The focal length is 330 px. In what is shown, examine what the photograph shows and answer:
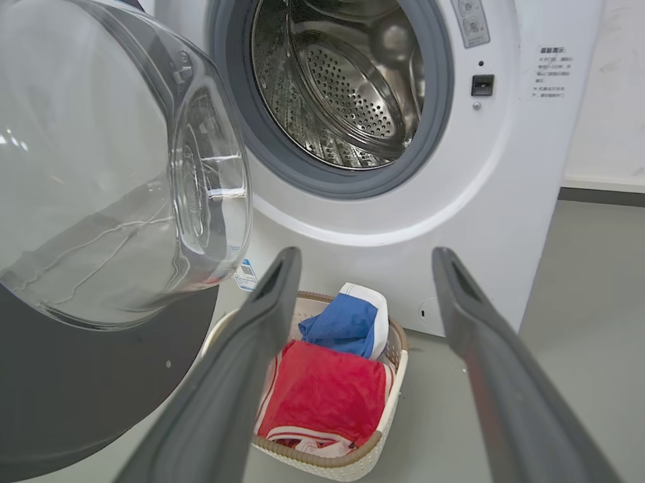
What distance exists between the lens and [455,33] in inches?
12.78

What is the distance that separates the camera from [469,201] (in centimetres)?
41.3

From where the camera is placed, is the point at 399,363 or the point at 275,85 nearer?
the point at 399,363

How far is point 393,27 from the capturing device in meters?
0.676

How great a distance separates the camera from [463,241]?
1.492 ft

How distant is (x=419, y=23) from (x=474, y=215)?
234mm

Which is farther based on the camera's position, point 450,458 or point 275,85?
point 275,85

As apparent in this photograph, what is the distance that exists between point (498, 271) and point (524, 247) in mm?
58

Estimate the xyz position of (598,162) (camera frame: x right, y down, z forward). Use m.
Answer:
(0.738, -0.213, 0.804)

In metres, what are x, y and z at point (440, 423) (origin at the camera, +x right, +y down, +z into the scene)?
(0.193, 0.302, 0.531)

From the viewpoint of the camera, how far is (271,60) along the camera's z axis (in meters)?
0.723

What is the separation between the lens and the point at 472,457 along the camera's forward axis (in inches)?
18.94

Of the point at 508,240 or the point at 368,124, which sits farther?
the point at 368,124

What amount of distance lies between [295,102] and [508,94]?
21.75 inches

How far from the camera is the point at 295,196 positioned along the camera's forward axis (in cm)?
57.2

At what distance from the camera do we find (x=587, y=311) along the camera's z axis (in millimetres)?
623

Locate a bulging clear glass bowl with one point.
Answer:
(66,155)

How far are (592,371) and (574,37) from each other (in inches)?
21.82
